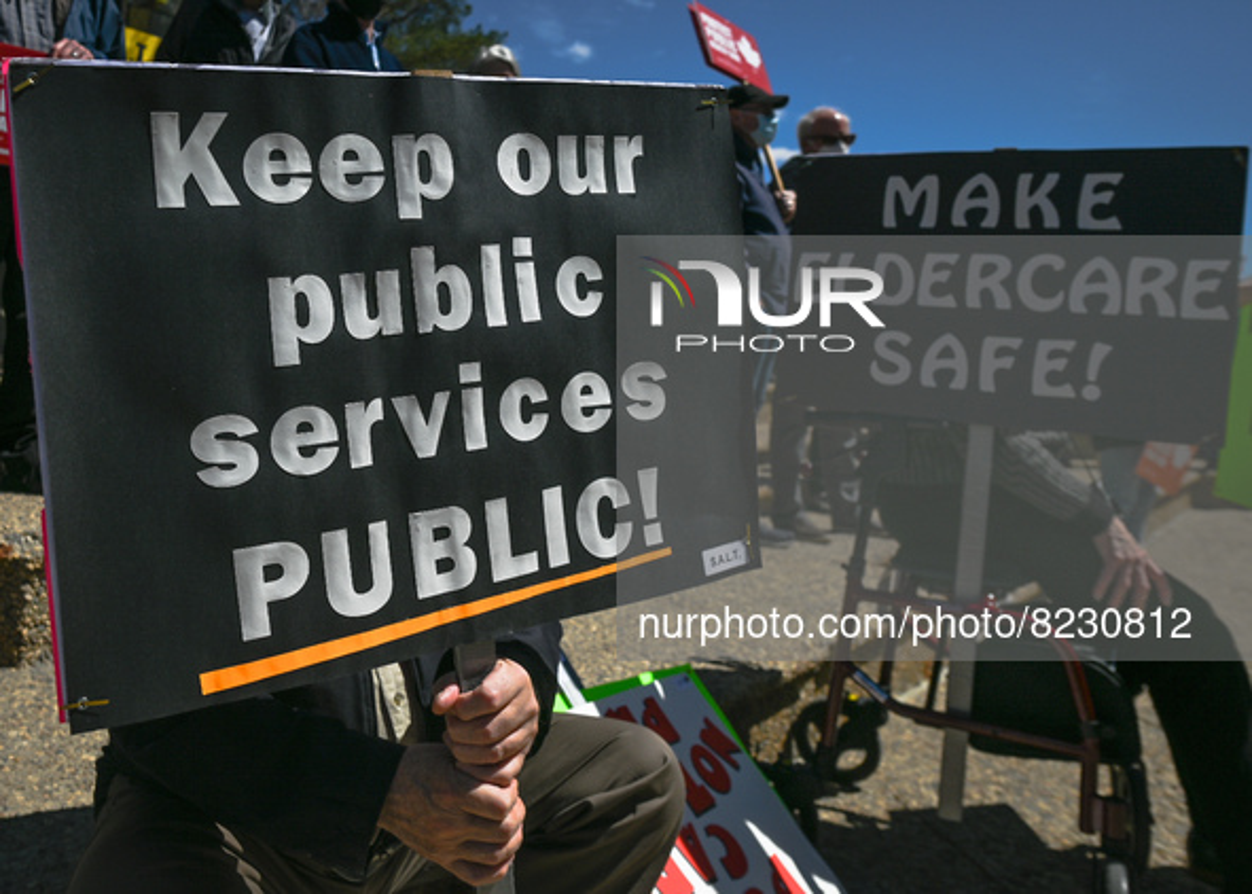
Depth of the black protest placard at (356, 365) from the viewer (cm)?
153.7 centimeters
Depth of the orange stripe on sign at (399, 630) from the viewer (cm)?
156.2 centimeters
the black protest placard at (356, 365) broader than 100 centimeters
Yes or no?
no
